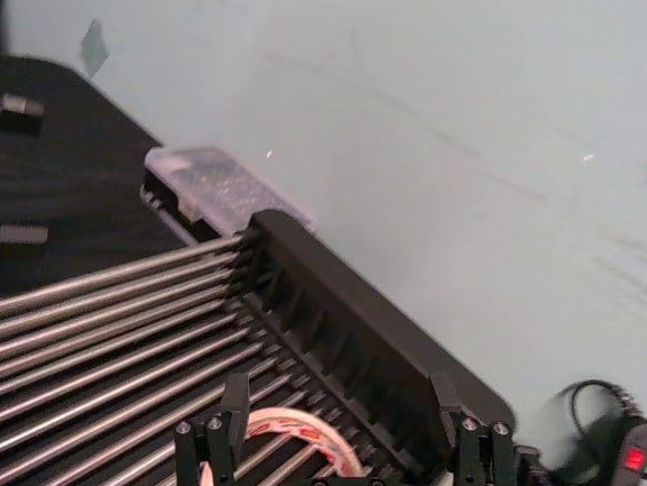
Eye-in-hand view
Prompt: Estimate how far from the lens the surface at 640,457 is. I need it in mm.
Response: Depth: 263 mm.

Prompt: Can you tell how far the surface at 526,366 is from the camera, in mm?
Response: About 326 mm from the camera.

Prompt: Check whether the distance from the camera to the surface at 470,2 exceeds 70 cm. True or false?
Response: false

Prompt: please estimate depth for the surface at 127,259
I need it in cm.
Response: Somewhere near 36.7 cm.

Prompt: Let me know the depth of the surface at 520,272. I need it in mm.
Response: 313 mm or so.

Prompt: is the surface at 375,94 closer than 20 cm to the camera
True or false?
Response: false

